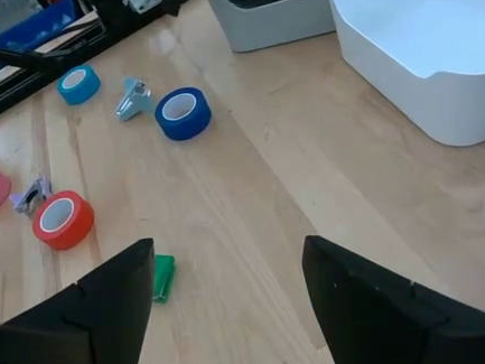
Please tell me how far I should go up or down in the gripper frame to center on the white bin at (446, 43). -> Up by 66mm.
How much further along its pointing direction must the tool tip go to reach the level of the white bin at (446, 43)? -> 275mm.
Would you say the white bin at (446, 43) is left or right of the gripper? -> Right.
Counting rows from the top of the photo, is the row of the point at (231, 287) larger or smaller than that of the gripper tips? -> Larger.
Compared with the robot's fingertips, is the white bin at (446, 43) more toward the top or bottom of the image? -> Top.
